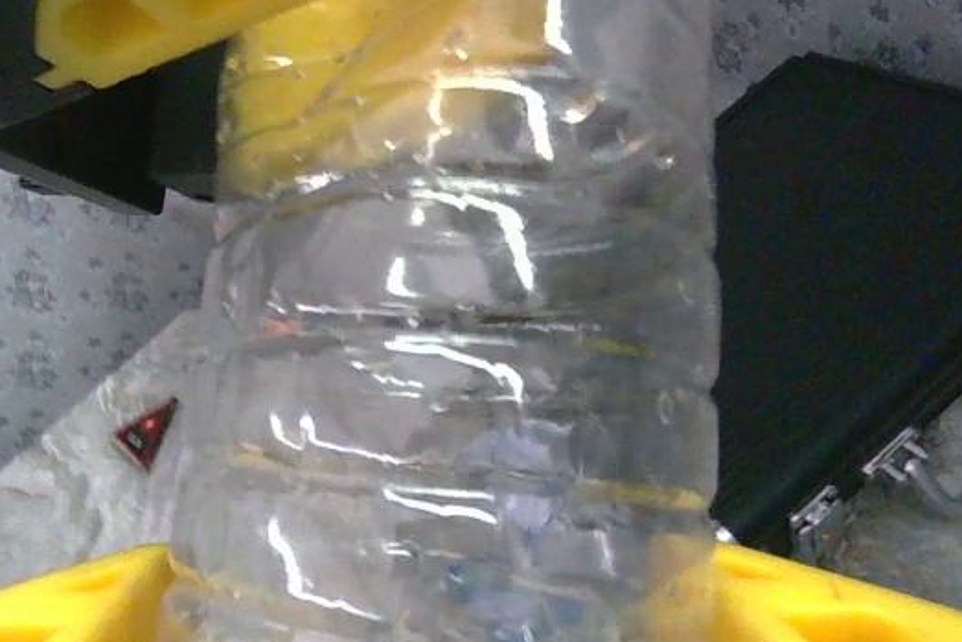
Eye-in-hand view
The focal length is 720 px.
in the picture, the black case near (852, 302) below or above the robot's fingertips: above
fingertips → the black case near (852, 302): 333 millimeters
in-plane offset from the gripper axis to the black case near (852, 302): 214 millimeters right; 76 millimeters down
